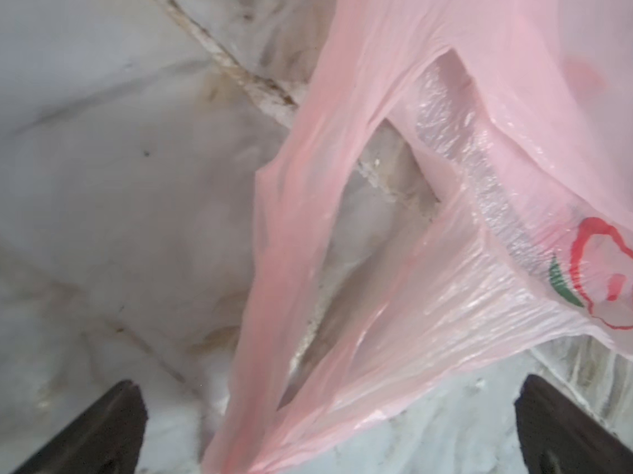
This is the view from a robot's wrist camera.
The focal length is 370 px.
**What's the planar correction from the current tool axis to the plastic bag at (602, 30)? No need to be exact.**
14 cm right, 7 cm up.

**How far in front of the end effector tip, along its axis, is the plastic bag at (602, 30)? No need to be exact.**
Approximately 14 cm.

